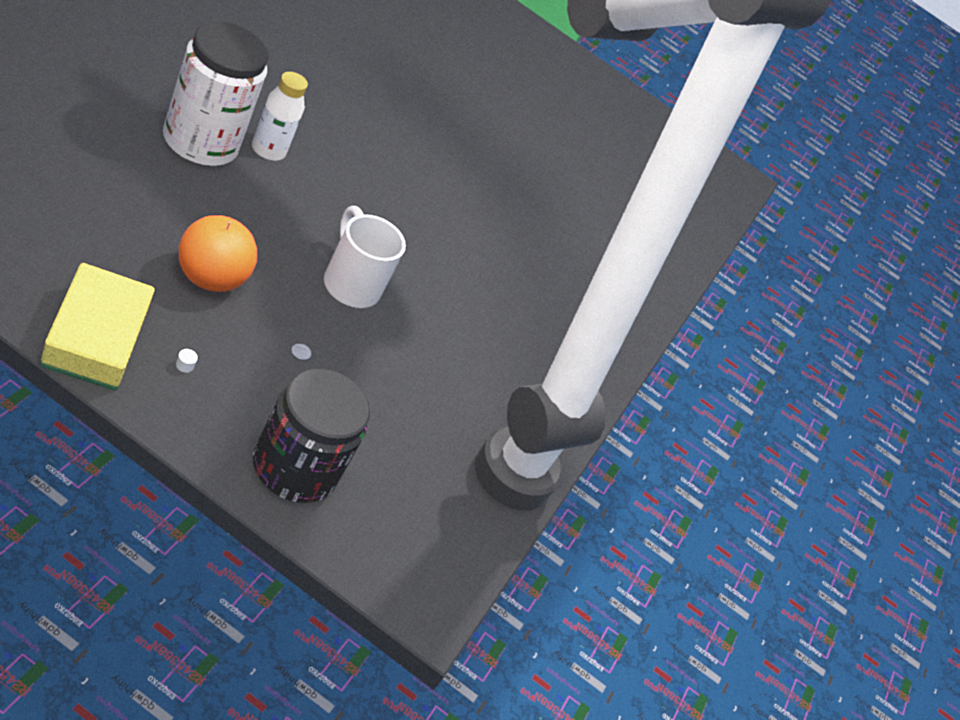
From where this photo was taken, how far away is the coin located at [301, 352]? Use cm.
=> 131 centimetres.
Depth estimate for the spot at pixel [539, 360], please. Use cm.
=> 146 centimetres.
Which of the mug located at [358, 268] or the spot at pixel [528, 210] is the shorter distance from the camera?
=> The mug located at [358, 268].
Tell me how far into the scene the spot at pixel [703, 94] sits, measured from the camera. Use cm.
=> 101 centimetres.
